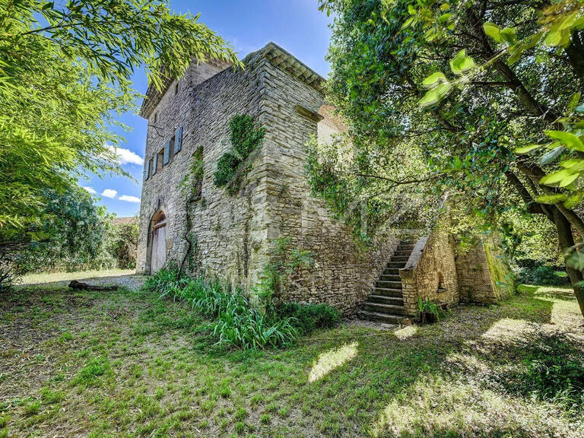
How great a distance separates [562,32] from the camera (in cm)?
62

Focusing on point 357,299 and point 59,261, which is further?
point 59,261

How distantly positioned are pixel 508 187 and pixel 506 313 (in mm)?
5556

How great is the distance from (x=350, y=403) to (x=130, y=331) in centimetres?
385

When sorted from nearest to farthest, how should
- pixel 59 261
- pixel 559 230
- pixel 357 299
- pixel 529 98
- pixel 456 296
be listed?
pixel 529 98 < pixel 559 230 < pixel 357 299 < pixel 456 296 < pixel 59 261

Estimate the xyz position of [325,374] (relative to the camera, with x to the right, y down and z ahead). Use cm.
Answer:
(45, 208, 316)

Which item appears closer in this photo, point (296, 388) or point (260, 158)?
point (296, 388)

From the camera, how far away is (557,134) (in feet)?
1.44

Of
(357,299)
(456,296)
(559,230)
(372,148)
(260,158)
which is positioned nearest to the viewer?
(559,230)

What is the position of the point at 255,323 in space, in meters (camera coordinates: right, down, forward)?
(-0.66, 1.88, 4.25)

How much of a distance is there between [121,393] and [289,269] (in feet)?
10.1

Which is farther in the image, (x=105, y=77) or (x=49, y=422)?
(x=105, y=77)

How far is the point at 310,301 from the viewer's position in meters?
5.29

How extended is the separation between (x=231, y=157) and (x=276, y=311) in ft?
12.6

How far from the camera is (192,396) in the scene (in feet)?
8.72

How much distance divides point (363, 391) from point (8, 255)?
818cm

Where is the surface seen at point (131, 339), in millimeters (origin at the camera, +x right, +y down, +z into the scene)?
(-2681, 2009, 3936)

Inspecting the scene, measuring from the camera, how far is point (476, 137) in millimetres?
2570

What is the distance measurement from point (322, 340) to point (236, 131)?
16.4 ft

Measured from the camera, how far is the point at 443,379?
303 centimetres

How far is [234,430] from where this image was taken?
224 centimetres

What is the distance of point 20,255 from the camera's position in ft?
18.8

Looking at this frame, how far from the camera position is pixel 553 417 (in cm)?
231
